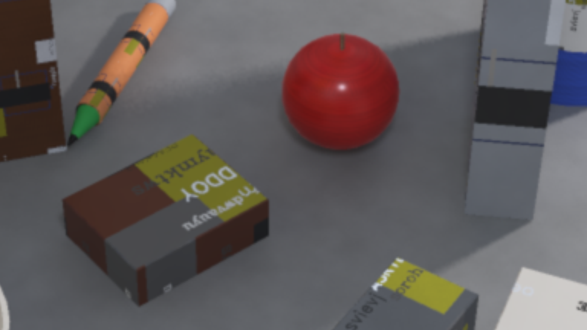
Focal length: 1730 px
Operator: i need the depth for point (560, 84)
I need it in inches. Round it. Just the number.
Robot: 40
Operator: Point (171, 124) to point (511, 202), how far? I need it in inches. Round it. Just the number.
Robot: 8
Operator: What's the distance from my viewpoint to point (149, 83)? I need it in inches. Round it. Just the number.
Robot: 41
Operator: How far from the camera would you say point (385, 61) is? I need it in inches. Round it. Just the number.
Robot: 38
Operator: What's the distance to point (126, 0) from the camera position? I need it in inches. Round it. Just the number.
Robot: 43
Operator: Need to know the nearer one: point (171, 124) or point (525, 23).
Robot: point (525, 23)
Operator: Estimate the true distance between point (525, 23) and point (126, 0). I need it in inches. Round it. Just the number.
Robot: 13
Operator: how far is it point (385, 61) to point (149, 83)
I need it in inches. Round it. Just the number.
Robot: 6
